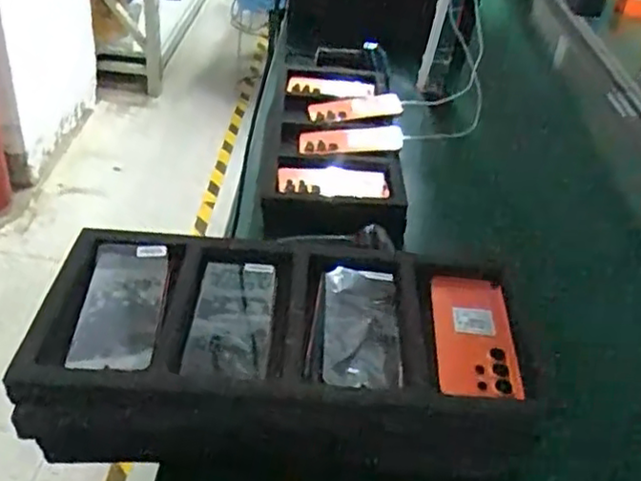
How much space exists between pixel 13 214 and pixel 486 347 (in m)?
1.846

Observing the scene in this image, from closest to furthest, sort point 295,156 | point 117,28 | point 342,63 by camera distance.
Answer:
1. point 295,156
2. point 342,63
3. point 117,28

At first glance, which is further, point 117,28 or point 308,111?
point 117,28

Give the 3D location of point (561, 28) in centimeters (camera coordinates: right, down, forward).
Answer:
(68.7, -60.5, 186.7)

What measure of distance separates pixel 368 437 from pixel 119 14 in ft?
8.212

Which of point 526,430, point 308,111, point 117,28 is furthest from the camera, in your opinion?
point 117,28

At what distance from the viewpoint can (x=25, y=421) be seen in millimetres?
587

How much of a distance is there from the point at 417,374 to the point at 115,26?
2479 mm

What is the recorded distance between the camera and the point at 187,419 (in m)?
0.596

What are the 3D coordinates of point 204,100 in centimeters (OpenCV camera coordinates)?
(-48.2, -58.2, 275.0)

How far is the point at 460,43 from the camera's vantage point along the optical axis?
1265 millimetres

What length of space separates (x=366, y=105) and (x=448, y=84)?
0.284 metres

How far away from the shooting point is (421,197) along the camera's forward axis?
47.41 inches

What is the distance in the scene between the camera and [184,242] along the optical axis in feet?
2.426

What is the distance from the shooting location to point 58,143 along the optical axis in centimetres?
228.7

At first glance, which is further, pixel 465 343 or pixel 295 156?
pixel 295 156

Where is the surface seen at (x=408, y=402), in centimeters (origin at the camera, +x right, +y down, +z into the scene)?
(7.8, 14.3, 59.0)

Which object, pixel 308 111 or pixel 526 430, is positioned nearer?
pixel 526 430

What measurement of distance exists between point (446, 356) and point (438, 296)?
95 mm

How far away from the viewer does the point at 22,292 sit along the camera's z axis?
71.31 inches

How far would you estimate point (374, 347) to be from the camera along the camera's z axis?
0.643m

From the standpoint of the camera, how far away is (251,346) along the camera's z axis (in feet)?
2.085

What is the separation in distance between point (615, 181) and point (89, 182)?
169.7 cm
